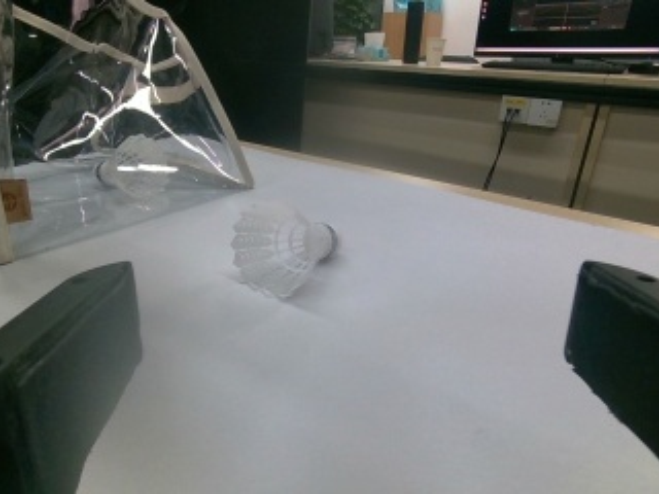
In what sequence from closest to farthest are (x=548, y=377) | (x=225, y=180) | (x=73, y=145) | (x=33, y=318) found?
(x=33, y=318)
(x=548, y=377)
(x=73, y=145)
(x=225, y=180)

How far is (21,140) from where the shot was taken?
0.324 m

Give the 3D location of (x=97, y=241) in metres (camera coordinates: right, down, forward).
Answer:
(-0.184, -0.004, 0.348)

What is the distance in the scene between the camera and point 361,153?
6.128 ft

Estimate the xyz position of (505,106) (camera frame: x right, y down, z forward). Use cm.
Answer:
(58.0, -46.6, 149.5)

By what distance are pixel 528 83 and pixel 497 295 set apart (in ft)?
4.534

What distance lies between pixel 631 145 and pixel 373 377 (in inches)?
57.74

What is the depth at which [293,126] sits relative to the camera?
139.0 centimetres

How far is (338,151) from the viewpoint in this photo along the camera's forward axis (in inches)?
76.09

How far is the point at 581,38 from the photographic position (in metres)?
1.660

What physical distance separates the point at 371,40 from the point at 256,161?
1.845 metres

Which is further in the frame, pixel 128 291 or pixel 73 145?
pixel 73 145

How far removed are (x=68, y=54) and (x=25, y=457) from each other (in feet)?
1.257

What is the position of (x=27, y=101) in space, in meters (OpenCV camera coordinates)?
(-0.227, -0.109, 0.326)

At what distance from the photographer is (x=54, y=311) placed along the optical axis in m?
0.060

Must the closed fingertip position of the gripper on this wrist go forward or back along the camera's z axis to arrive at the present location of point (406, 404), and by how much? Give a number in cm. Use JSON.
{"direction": "forward", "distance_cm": 8.9}

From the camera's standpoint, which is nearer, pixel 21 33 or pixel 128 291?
pixel 128 291

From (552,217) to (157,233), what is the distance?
1.156ft

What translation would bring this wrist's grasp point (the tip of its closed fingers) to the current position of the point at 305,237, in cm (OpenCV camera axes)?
(-2.0, -1.3, 18.6)

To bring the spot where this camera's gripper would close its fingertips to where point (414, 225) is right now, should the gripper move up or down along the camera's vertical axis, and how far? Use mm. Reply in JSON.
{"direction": "up", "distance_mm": 25}

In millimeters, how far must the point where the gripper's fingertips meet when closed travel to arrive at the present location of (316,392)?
113

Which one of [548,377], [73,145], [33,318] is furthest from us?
[73,145]

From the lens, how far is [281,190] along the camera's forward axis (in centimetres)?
47.5

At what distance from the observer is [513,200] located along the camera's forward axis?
517 mm

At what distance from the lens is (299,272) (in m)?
0.293

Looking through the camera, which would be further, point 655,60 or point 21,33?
point 655,60

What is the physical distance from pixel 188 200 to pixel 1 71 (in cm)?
18.1
